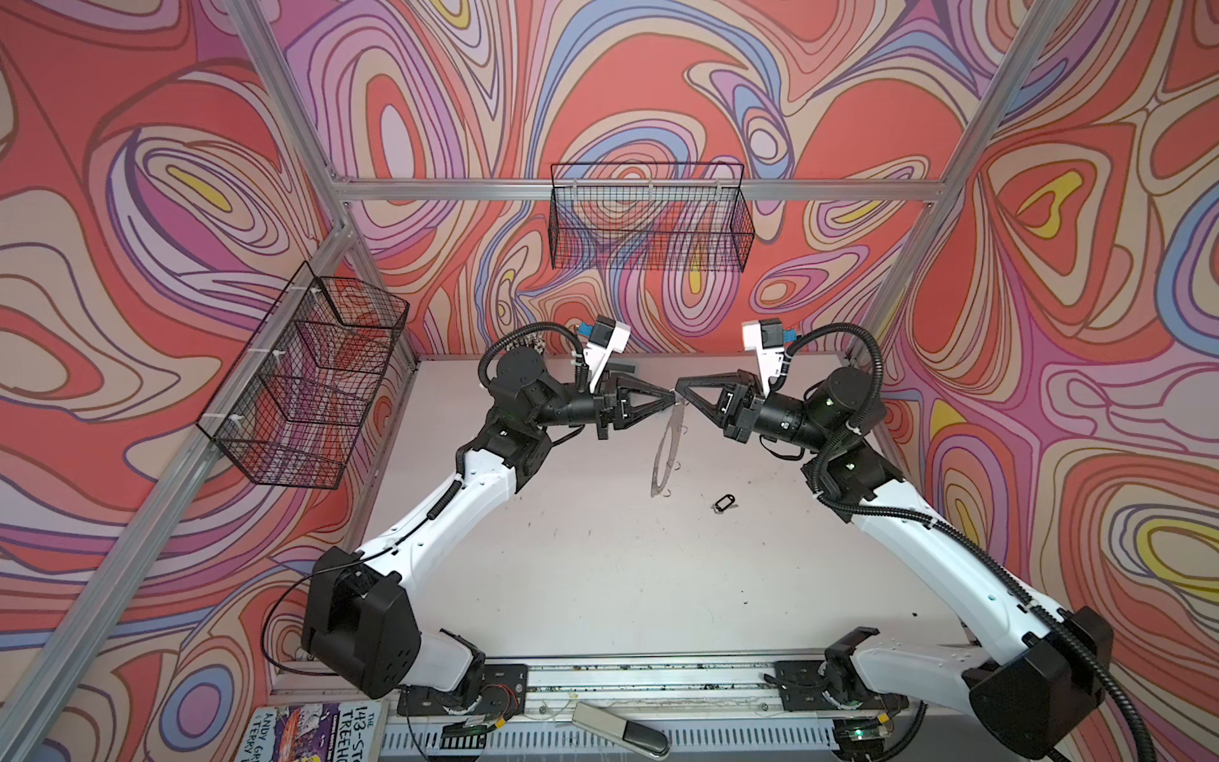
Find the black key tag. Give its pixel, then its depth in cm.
(722, 504), 96.3 cm
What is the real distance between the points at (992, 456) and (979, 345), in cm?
20.2
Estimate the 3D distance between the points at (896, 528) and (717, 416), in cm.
22.7
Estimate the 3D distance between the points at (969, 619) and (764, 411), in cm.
28.2
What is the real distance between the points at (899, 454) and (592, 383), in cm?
88.6
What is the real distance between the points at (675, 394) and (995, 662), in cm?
41.3
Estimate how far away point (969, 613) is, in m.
0.447
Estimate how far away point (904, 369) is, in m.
1.090
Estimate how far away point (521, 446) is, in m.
0.572
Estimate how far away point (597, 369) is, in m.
0.585
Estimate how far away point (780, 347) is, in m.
0.556
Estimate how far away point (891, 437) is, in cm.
114.1
